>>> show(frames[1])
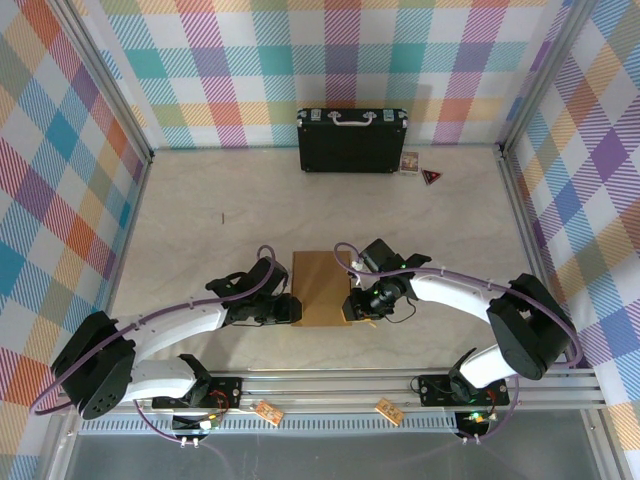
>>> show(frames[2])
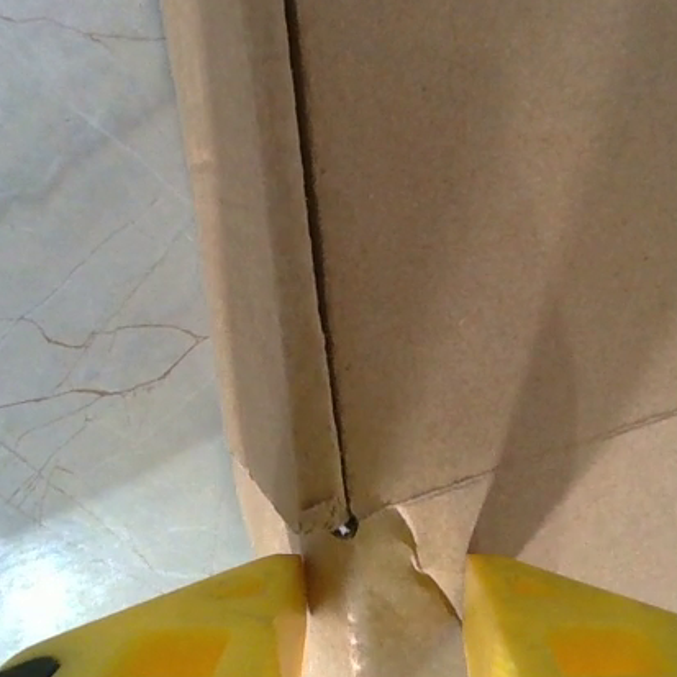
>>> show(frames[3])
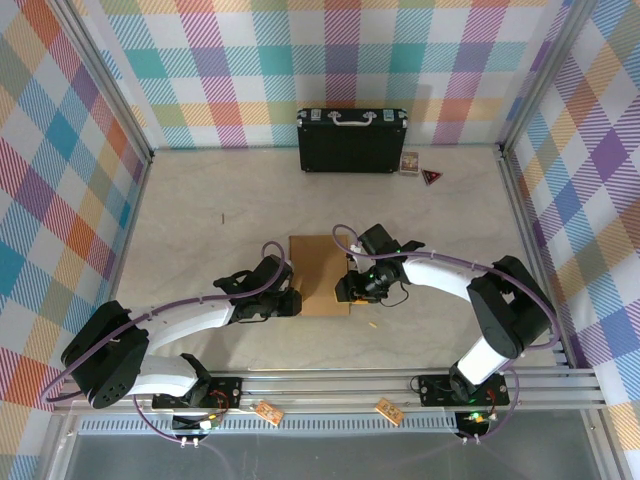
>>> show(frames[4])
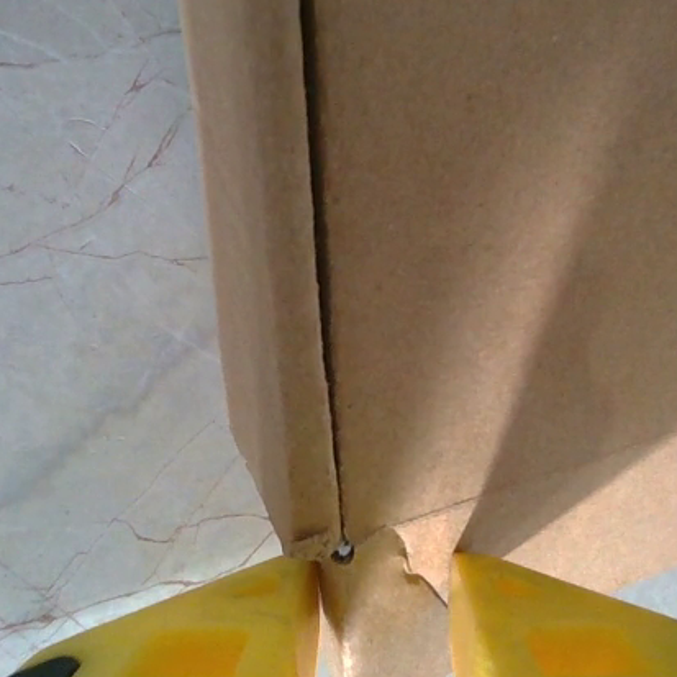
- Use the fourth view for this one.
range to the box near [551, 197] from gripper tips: 59 mm
